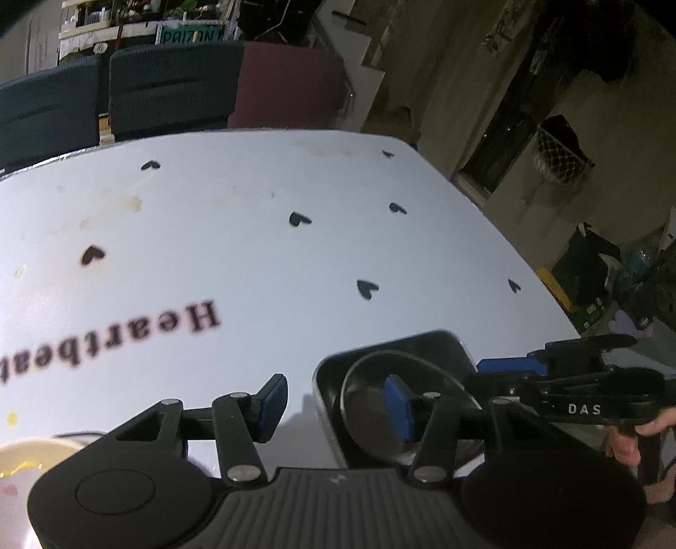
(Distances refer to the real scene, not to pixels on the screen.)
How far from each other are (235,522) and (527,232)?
8.290 ft

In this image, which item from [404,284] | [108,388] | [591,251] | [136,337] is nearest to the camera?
[108,388]

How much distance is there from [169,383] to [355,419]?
140 mm

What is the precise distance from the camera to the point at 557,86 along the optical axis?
138.7cm

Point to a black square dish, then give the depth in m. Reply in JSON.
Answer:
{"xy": [423, 338], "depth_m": 0.293}

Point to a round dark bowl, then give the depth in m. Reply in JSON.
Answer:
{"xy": [363, 410], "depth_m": 0.231}

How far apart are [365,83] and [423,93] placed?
2.734ft

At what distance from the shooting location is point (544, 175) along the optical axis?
4.422 ft

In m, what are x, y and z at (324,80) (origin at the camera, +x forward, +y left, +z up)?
(1.543, 0.080, 1.380)

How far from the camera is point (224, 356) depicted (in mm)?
232

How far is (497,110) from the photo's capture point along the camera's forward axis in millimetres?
1935

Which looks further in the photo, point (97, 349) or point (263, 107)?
point (263, 107)

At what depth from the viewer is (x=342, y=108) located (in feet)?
6.586

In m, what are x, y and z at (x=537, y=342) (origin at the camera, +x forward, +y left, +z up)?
(0.362, -0.268, -0.045)

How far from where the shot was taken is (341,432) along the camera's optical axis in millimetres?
218

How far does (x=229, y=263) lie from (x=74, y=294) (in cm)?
15.6

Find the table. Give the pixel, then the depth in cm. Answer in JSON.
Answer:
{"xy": [296, 254], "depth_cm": 31.7}

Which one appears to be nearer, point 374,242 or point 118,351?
point 118,351

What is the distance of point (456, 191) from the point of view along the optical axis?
21.45 inches

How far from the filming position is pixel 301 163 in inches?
16.94
